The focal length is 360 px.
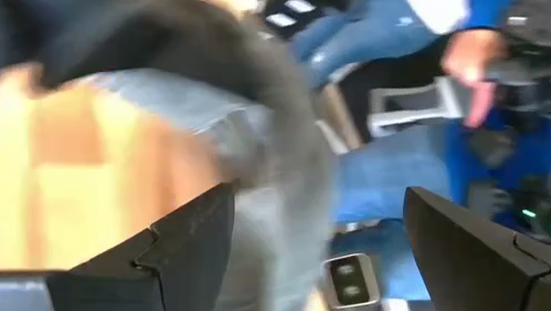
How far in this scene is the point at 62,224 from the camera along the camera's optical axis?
0.205m

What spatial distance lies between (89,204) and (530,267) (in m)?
0.221

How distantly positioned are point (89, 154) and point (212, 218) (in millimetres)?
175

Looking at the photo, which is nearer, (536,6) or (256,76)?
(256,76)

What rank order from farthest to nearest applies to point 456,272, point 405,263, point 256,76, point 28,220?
point 405,263, point 28,220, point 256,76, point 456,272

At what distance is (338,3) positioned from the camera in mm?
630

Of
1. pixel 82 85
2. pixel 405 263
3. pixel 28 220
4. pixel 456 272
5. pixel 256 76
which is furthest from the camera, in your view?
pixel 405 263

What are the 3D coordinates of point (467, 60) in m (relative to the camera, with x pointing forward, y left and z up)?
(0.491, -0.276, 0.136)

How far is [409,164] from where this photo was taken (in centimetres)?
74.7

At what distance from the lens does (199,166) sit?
0.289 meters

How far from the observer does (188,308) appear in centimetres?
7.5

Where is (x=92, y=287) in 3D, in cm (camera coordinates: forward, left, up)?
(4.4, 2.2, -1.6)

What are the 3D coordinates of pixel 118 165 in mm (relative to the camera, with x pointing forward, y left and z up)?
(240, 102, -6)

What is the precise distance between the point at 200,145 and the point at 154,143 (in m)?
0.041

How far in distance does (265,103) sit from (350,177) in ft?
2.401

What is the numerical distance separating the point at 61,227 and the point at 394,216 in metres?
0.732

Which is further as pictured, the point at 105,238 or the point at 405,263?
the point at 405,263

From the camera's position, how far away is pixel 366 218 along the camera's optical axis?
0.857m

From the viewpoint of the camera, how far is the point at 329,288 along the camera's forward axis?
33.2 cm

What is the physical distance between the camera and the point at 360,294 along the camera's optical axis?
0.316 metres

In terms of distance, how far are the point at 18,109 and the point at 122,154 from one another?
6.2cm

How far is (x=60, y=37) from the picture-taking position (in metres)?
0.086

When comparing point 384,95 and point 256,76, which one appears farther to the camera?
point 384,95
